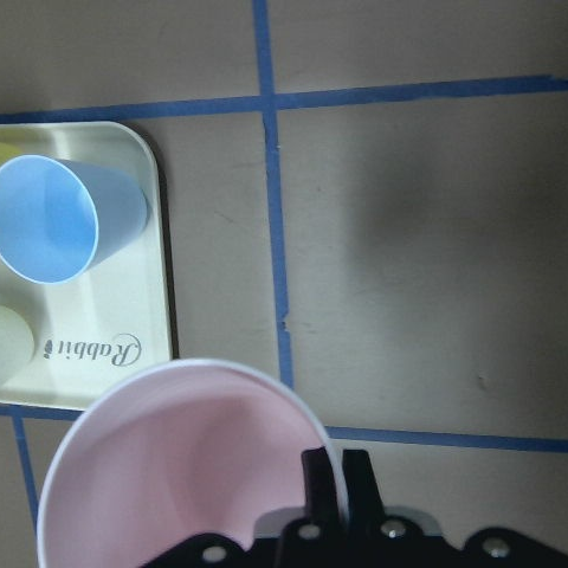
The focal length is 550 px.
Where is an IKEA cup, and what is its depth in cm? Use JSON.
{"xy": [59, 215], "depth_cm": 38.8}
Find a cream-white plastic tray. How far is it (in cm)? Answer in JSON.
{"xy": [98, 324], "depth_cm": 43.0}
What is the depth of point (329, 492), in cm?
13.2
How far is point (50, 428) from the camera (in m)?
0.47
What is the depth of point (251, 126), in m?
0.37
